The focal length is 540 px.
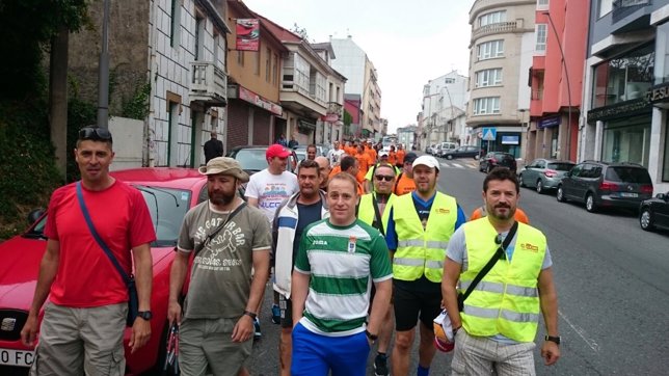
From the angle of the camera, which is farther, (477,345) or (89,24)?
(89,24)

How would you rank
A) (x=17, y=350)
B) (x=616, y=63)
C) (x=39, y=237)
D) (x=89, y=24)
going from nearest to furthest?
1. (x=17, y=350)
2. (x=39, y=237)
3. (x=89, y=24)
4. (x=616, y=63)

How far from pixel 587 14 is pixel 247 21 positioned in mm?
18688

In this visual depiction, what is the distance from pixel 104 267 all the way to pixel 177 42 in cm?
1696

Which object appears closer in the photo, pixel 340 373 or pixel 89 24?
pixel 340 373

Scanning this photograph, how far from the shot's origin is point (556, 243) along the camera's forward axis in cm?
1142

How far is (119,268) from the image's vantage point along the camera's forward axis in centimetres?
328

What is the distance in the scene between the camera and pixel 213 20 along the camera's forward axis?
22.7 meters

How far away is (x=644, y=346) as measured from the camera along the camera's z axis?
568 cm

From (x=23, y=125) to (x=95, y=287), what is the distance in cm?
924

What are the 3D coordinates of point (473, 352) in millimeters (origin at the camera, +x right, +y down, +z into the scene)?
(811, 963, 3160)

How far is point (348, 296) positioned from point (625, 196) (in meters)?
16.2

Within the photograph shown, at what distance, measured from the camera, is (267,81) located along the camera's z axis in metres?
32.2

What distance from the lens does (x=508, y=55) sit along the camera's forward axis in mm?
58656

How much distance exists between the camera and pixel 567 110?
33188 mm

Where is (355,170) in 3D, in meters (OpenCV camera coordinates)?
(0.31, -0.25, 7.93)

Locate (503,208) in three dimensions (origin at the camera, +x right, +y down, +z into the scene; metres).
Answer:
(1.00, 0.12, 3.20)

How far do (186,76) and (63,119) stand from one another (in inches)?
355

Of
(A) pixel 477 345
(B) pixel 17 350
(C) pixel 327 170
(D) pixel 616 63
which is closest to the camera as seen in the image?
(A) pixel 477 345

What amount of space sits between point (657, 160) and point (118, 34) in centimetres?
1948

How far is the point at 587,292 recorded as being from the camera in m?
7.72

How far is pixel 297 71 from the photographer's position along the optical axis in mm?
36281

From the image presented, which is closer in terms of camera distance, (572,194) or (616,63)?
(572,194)
